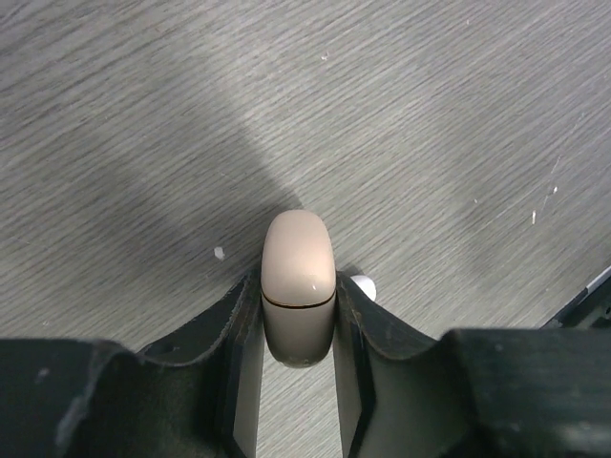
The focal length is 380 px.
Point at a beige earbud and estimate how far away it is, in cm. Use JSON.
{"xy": [298, 266], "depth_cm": 10.5}
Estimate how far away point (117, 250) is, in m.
0.13
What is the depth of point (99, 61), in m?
0.11
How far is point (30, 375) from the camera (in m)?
0.03
